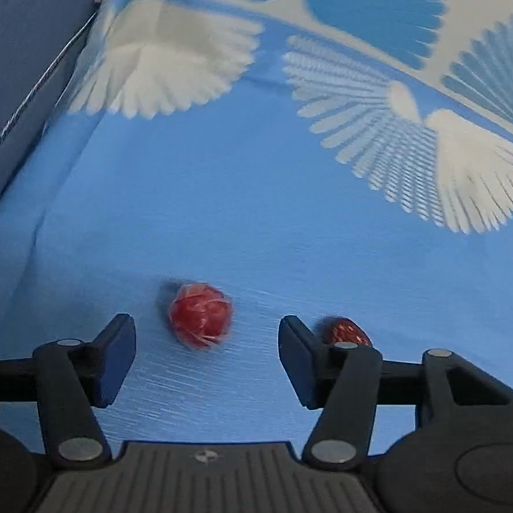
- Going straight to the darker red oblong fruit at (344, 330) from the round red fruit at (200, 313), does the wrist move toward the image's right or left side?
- Right.
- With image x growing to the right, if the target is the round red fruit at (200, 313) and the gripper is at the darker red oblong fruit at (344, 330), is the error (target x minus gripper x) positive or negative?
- Negative.
